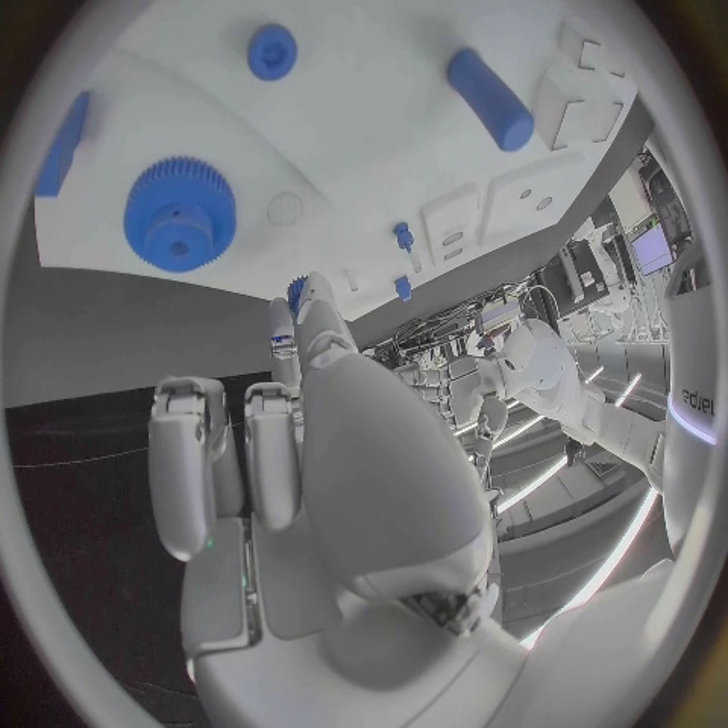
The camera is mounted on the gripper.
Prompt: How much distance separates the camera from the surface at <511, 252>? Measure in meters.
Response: Roughly 0.291m.

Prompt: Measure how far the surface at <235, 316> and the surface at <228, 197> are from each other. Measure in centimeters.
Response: Around 14.2cm.

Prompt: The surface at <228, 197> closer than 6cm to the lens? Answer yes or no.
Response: no

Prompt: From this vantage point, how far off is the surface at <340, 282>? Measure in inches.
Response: The camera is 8.8in from the surface at <340, 282>.

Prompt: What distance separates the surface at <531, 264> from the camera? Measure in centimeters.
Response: It's about 39.7cm away.

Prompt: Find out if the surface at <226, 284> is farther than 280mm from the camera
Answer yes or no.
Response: no

